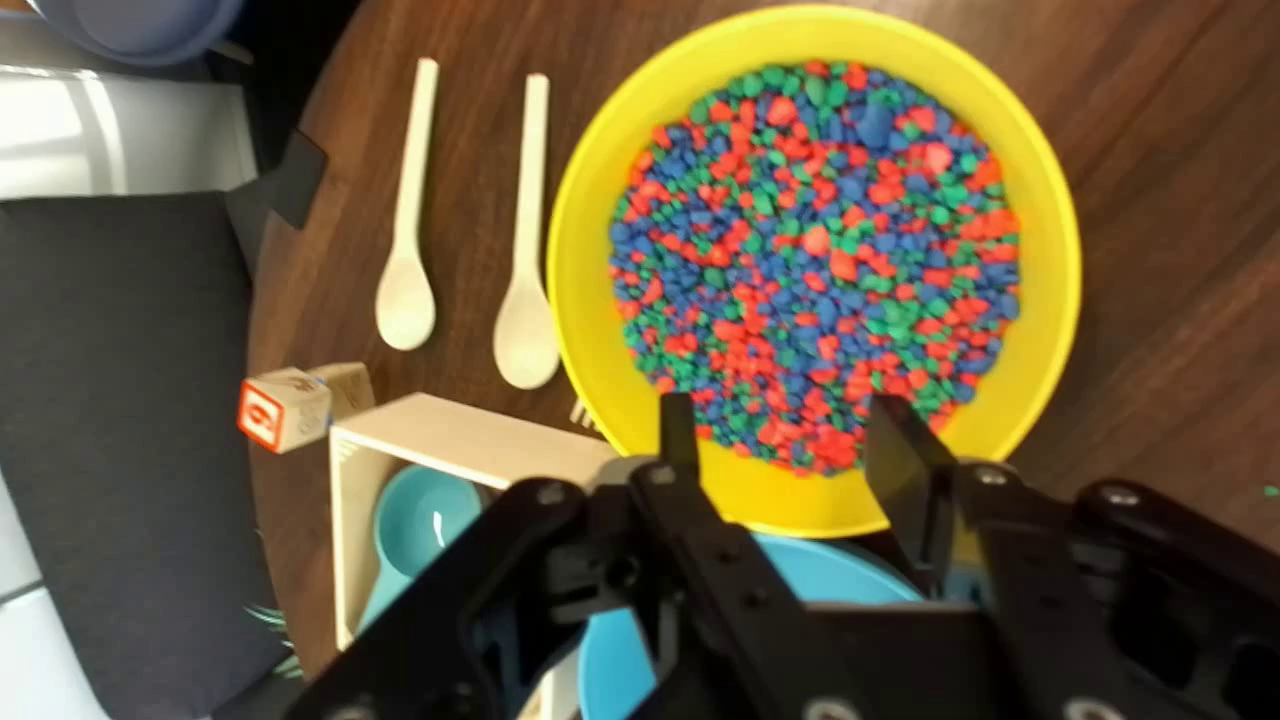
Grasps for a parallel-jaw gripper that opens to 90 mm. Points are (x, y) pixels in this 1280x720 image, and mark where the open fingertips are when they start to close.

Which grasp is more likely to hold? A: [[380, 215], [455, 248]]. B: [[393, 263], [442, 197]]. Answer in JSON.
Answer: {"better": "A", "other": "finger_hits_object"}

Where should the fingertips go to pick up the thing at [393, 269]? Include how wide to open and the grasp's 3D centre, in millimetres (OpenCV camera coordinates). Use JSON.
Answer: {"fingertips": [[389, 224], [443, 242]], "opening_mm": 36, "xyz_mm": [-119, -67, 383]}

